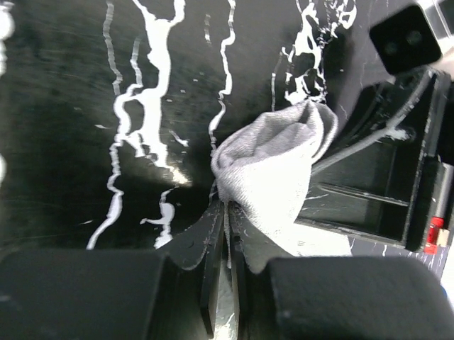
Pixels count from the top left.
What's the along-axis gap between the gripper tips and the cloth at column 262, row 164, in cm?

0.9cm

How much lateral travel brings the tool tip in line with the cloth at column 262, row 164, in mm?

19mm right

